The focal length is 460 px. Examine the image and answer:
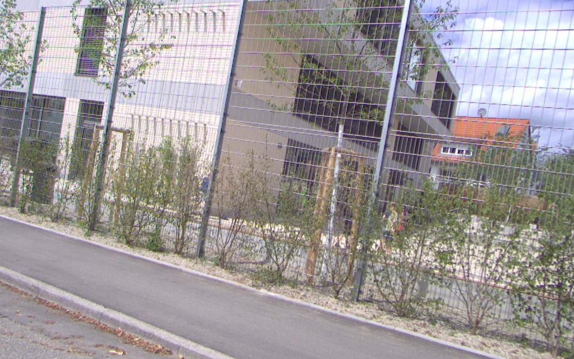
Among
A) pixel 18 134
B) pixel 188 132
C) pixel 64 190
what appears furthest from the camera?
pixel 188 132

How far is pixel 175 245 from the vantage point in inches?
321

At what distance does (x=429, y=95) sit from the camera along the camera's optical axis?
670cm

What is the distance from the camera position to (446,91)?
21.7 feet

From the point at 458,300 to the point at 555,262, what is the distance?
6.24 ft

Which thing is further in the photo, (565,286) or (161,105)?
(161,105)

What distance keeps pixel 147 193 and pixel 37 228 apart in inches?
86.3

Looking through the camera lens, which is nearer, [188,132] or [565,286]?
[565,286]

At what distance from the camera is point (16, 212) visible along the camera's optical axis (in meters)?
8.87

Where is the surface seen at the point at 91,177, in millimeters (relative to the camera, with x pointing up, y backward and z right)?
(35, -7983, -3459)

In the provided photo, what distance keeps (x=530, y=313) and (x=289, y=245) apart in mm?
2995

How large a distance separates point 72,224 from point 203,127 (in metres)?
7.40

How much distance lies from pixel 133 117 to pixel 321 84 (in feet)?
39.2

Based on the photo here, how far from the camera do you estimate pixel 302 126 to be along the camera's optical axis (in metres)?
19.9

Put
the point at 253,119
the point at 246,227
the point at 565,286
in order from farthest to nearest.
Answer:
the point at 253,119 > the point at 246,227 > the point at 565,286

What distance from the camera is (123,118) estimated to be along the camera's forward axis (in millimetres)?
16910

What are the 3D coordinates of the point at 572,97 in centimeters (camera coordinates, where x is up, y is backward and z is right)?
(80, -494, 289)

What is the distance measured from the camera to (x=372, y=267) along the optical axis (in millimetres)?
5653

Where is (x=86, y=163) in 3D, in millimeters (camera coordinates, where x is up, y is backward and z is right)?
(291, -8415, -3733)

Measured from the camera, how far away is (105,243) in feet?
24.2

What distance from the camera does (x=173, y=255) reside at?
7.00 m

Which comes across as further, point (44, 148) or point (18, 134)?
point (18, 134)

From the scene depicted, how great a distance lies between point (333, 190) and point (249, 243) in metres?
1.62
